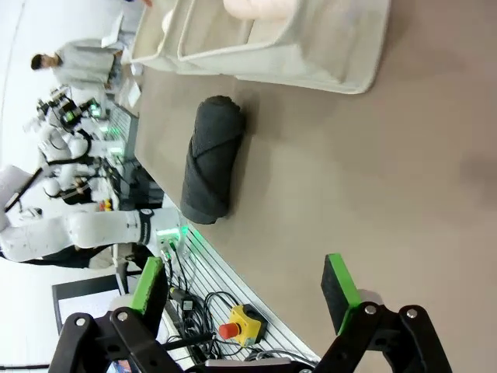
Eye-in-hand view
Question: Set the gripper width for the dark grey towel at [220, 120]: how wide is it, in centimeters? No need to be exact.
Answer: 8

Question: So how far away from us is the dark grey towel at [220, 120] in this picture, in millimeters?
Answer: 412

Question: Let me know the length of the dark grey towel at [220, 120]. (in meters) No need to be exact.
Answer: 0.21

